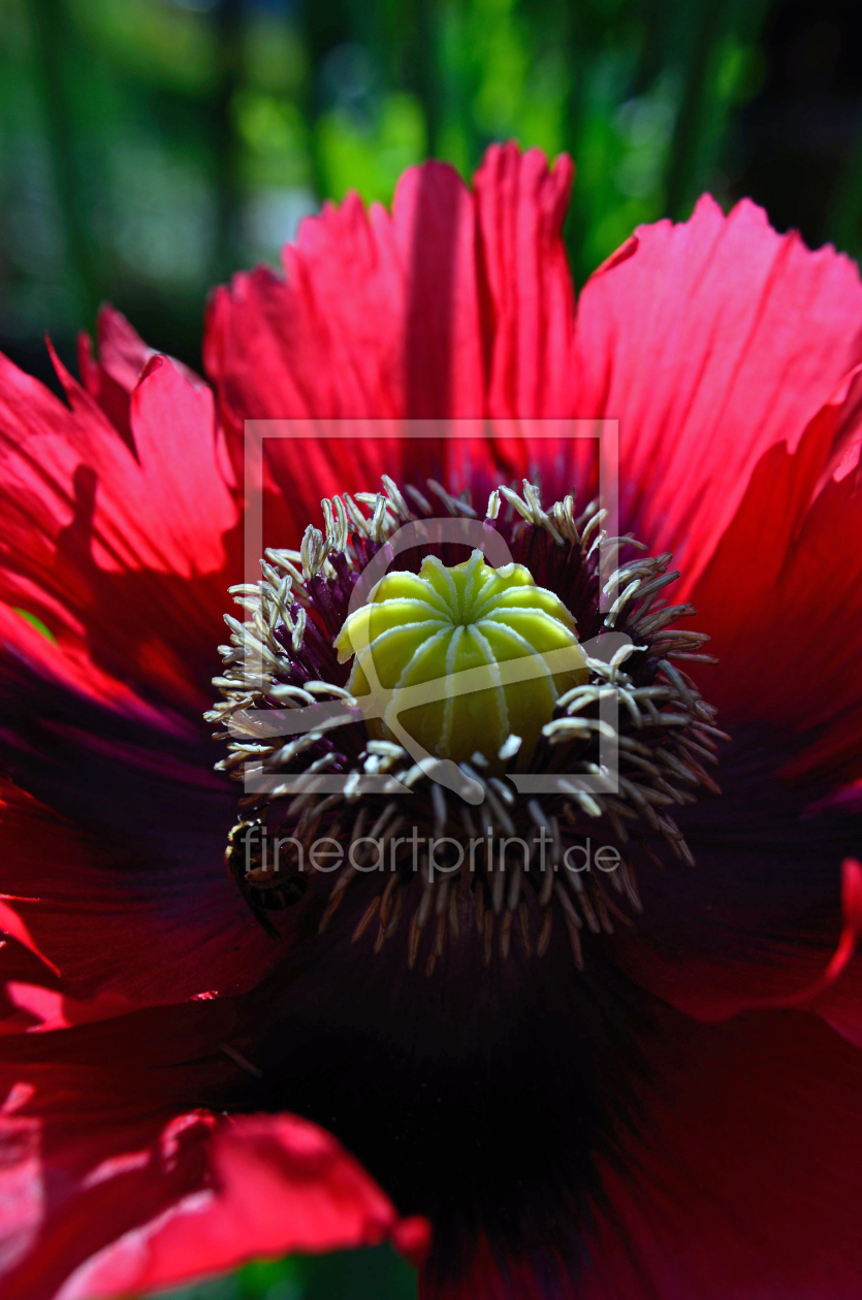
**The green seed capsule at (457, 645): how wide in centimeters? Use a full sentence.**
The estimated width of the green seed capsule at (457, 645) is 1.8 centimeters.

**Could a parallel gripper set to 6 centimeters close around the cluster of stamen at (402, 794)?**
yes

**Is it the small insect at (261, 873) or the red petal at (527, 281) that's closer to the camera? Use a full sentence.**
In this photo, of the small insect at (261, 873) and the red petal at (527, 281), the one closer to the camera is the small insect.

